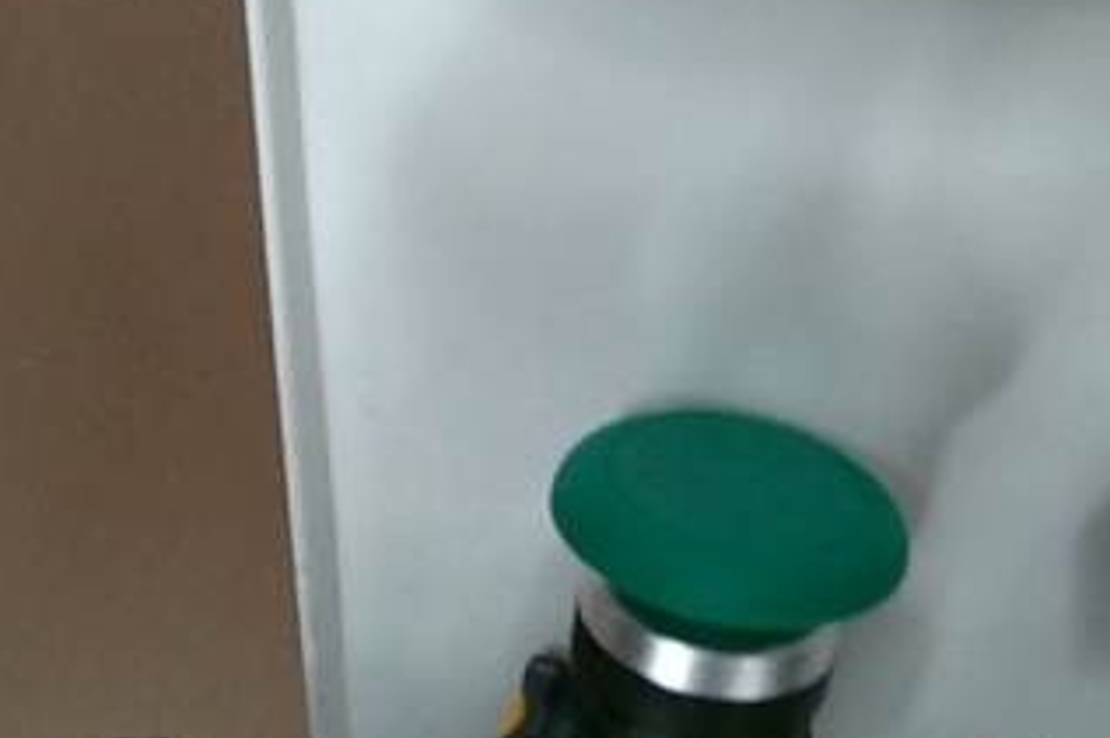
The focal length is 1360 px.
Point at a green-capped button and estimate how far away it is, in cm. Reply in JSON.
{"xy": [730, 529], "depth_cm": 18.0}
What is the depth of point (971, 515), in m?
0.204
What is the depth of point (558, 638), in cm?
23.1
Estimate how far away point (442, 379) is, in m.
0.219
